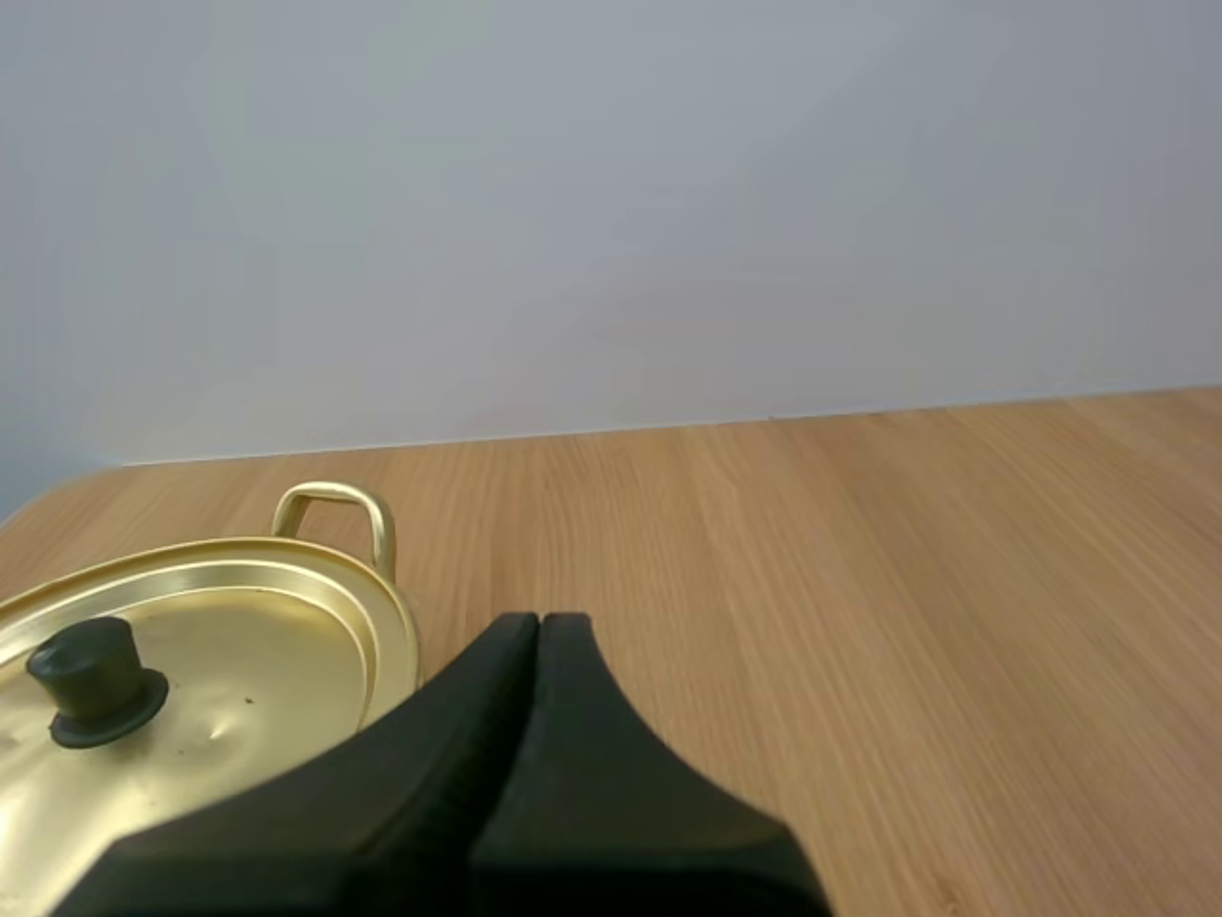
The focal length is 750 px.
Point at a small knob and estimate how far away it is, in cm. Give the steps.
Position in the image: (94, 677)
Edges: (69, 628), (122, 735)
Apparent size = sqrt((122 - 69)**2 + (735 - 628)**2) = 119 px
True size ~ 3.2 cm
Depth = focal length * true size / apparent size = 750 * 3.2 / 119 = 20.2 cm
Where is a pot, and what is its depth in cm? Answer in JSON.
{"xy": [398, 640], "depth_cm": 22.5}
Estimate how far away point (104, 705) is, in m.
0.20
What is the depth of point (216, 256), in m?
0.44
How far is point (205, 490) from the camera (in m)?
0.46
